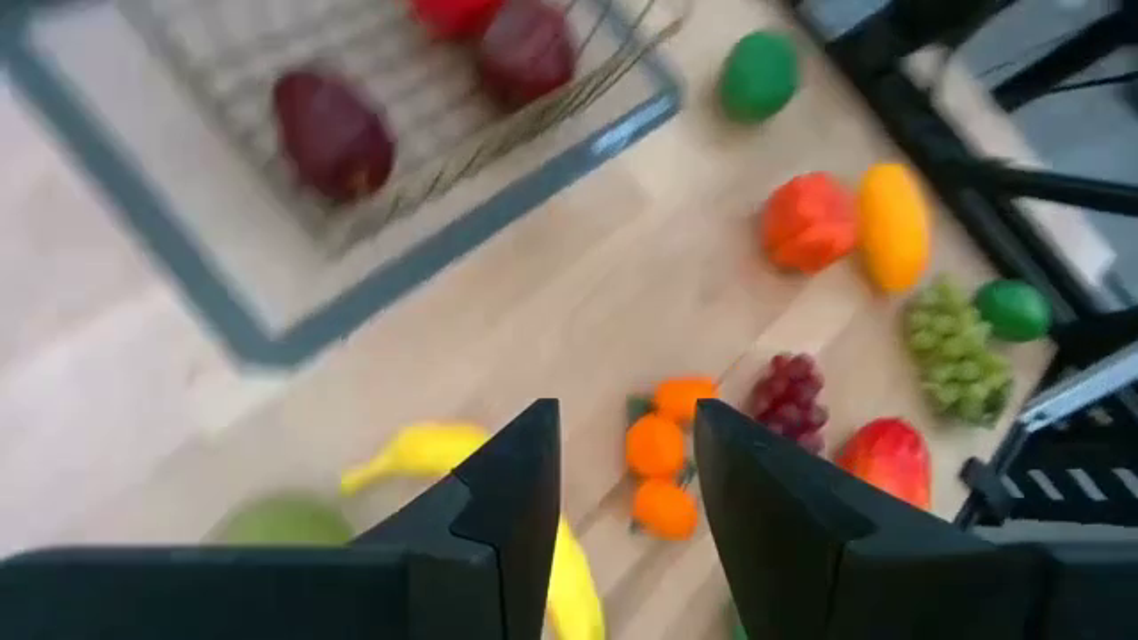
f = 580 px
Suppose the bright red toy apple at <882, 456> slid a tiny bit left within the picture. Would its on-screen distance from the dark maroon pear-shaped fruit at <338, 141> grow?
A: yes
B: no
B: no
Suppose a hand passes sideways just in front of the lens, blocking the bright red toy apple later than the dark maroon pear-shaped fruit at <338, 141>. From which side, left or right, did it enter?
A: right
B: left
B: left
